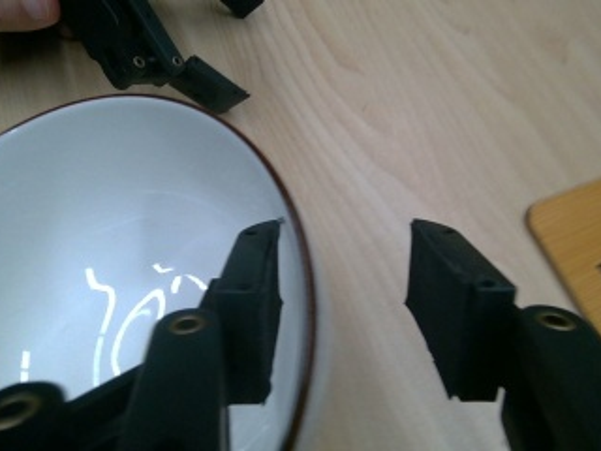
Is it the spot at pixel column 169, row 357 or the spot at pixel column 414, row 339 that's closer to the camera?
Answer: the spot at pixel column 169, row 357
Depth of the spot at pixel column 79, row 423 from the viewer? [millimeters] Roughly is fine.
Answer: 61mm
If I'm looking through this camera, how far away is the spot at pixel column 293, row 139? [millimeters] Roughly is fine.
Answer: 256mm
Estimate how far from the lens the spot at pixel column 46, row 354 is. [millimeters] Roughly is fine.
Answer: 178mm
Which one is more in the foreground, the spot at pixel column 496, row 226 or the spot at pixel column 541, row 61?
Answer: the spot at pixel column 496, row 226
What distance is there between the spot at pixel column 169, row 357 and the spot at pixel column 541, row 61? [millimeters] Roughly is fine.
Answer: 339mm
